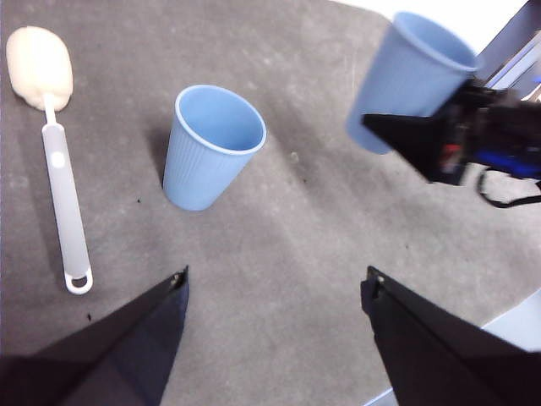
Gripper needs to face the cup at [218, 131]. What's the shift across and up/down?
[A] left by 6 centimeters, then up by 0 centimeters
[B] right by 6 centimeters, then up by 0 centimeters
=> [A]
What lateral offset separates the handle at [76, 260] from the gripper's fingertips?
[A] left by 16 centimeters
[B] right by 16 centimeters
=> [A]
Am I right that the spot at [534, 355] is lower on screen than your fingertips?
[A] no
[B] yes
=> [B]
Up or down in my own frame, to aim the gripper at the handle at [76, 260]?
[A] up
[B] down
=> [B]
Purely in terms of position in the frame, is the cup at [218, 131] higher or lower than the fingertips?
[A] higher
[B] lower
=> [A]
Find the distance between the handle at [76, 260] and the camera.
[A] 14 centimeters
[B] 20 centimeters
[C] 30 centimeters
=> [C]
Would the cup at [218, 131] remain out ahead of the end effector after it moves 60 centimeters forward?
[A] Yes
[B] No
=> [B]
